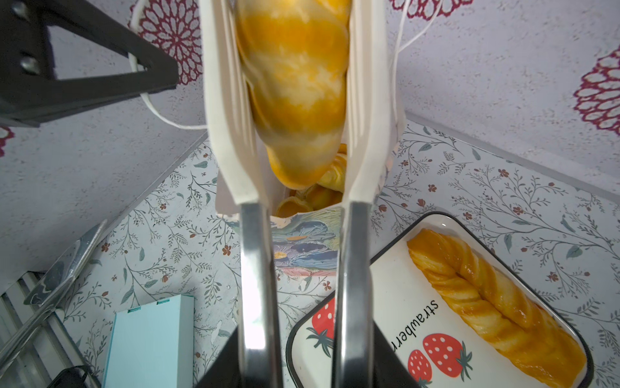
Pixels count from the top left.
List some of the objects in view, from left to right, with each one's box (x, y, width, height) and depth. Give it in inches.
- light blue box: [103, 295, 91, 93], 12.2 in
- white strawberry tray: [286, 212, 307, 176], 12.4 in

